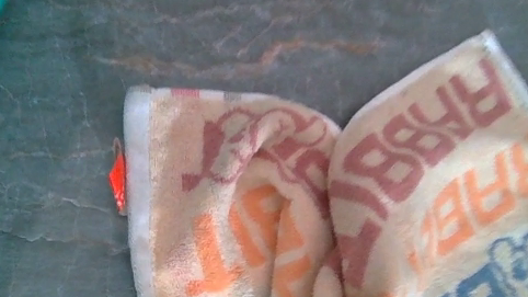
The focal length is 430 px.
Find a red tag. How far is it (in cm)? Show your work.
Position in the image: (116, 175)
Edges: (117, 138), (117, 205)
Span in pixels = 205 - 138 = 67 px
Real span ~ 3.6 cm
Depth = focal length * real span / span in pixels = 430 * 3.6 / 67 = 23.1 cm
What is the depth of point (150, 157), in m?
0.23
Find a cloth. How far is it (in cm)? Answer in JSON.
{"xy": [291, 236], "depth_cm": 23.4}
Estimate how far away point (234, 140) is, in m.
0.23
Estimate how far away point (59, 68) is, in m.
0.23
